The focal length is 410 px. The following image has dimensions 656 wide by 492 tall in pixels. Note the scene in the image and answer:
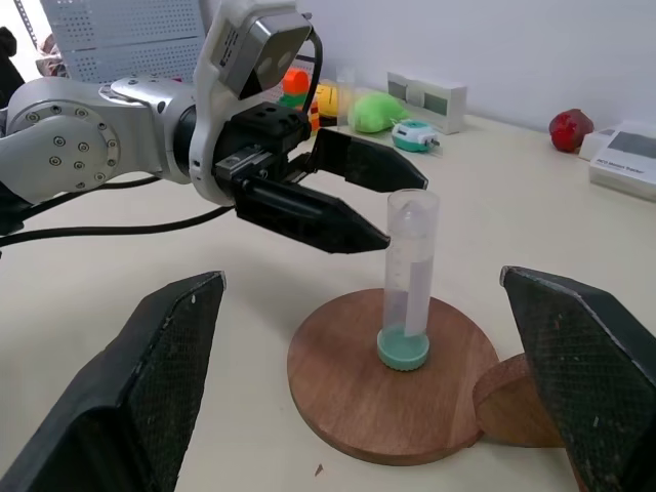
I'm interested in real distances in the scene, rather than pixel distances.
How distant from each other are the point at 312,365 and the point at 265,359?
41 mm

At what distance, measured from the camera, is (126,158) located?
0.256m

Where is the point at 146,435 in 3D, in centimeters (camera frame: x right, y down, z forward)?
(-2.7, 2.9, 6.1)

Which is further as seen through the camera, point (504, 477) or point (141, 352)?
point (504, 477)

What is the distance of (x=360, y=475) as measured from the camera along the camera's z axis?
22.5cm

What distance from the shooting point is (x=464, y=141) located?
65.0cm

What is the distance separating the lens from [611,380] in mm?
64

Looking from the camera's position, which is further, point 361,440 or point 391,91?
point 391,91

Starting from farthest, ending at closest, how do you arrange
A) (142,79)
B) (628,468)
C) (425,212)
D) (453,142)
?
(453,142)
(142,79)
(425,212)
(628,468)

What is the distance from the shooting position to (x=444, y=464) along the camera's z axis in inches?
8.89

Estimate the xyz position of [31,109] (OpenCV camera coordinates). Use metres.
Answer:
(-0.163, -0.076, 0.222)

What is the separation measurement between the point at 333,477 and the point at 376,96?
61.7 cm

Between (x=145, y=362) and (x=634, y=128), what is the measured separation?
61.7cm

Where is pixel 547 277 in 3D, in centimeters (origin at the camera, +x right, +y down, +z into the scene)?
(4.8, 0.7, 8.7)

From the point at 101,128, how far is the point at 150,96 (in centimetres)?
3.5

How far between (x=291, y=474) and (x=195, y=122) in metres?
0.211

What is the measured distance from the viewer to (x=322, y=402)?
0.256 m

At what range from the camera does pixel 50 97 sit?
0.740 feet

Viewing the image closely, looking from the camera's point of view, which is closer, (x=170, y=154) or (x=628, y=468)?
(x=628, y=468)

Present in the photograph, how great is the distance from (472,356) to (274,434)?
0.462 feet

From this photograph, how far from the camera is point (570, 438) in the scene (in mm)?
74

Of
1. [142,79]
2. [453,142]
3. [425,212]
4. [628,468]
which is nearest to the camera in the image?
[628,468]

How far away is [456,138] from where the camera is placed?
0.665 meters
